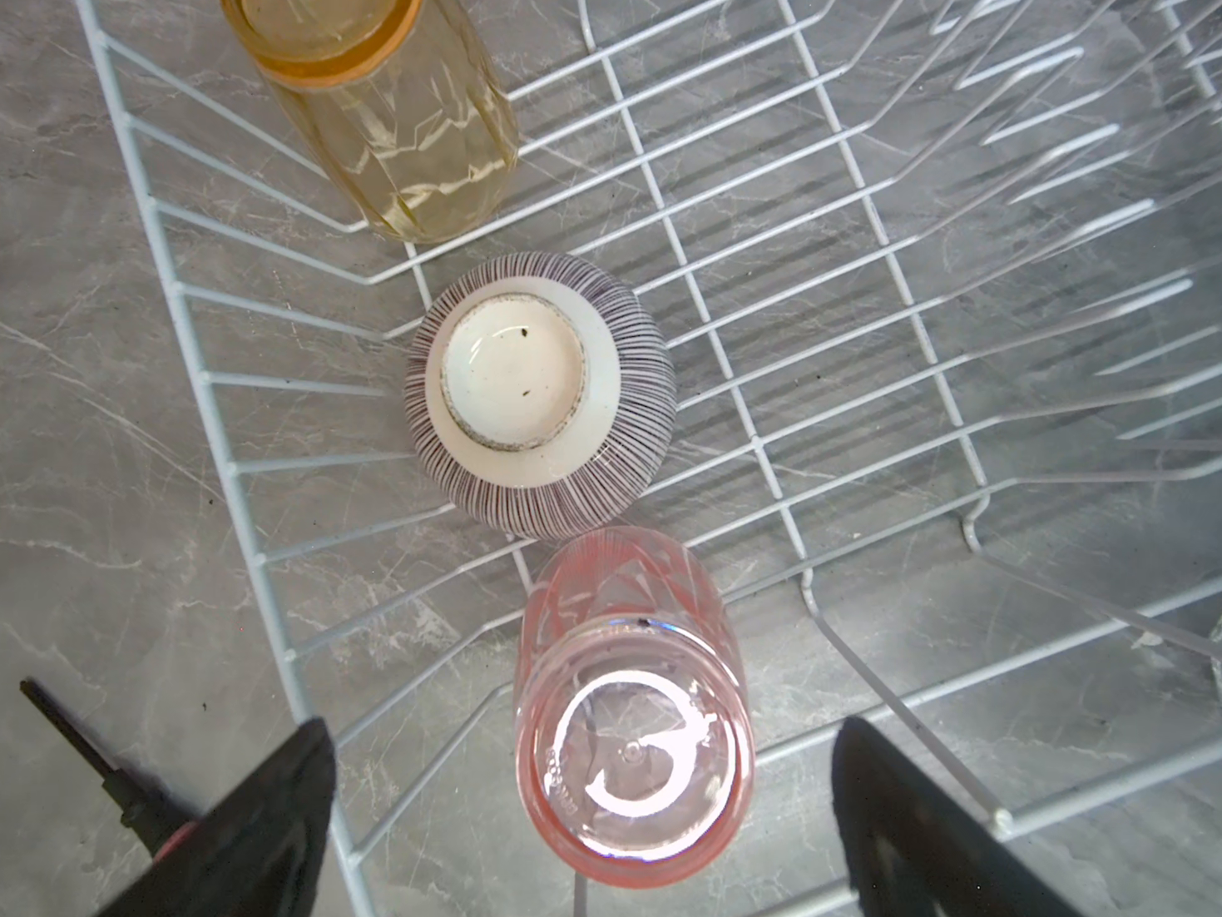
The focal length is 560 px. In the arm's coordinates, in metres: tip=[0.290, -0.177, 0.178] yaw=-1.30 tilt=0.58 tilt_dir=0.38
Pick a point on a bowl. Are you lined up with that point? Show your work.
Bowl: at (541, 379)
Where the gripper would land: (592, 672)
Gap right in the picture ≈ -0.018 m
Gap up in the picture ≈ 0.078 m
Picture right, in the arm's axes = (cos(yaw), sin(yaw)) = (cos(-1.30), sin(-1.30)) = (0.267, -0.964)
Picture up, in the arm's axes = (-sin(yaw), cos(yaw)) = (0.964, 0.267)
Move = gap right * picture right + gap up * picture up = -0.018 * (0.267, -0.964) + 0.078 * (0.964, 0.267) = (0.070, 0.038) m
Goal = tip + move = (0.290, -0.177) + (0.070, 0.038) = (0.360, -0.139) m
Distance to move = sqrt(0.070^2 + 0.038^2) = 0.080 m
Lined up (within 0.02 m)? 0.080 >= 0.02, so no
